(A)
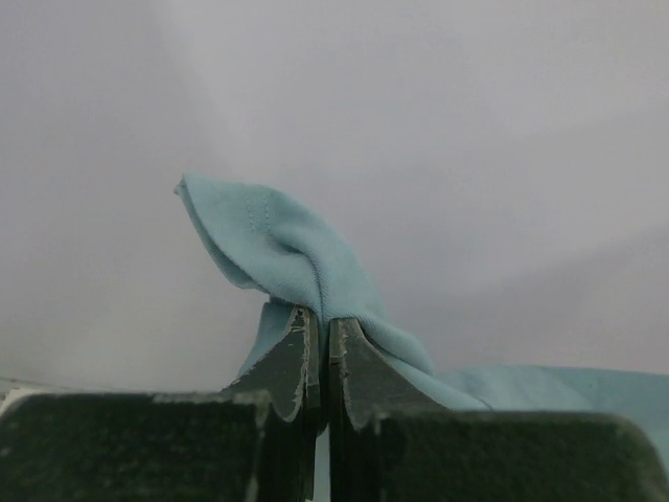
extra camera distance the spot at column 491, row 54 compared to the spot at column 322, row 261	246 millimetres.
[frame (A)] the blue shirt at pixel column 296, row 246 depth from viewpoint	146 millimetres.
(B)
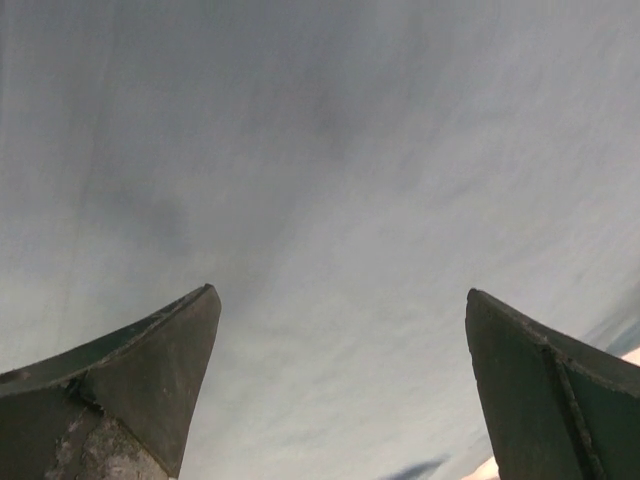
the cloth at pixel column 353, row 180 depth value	184 millimetres.
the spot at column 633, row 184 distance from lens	288 millimetres.
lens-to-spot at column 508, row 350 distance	106 millimetres.
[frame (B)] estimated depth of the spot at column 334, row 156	172 millimetres.
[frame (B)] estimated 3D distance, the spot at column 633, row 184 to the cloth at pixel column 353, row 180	230 millimetres.
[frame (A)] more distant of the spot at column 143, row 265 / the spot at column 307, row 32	The spot at column 143, row 265.
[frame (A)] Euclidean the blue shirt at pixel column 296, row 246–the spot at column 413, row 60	300 millimetres.
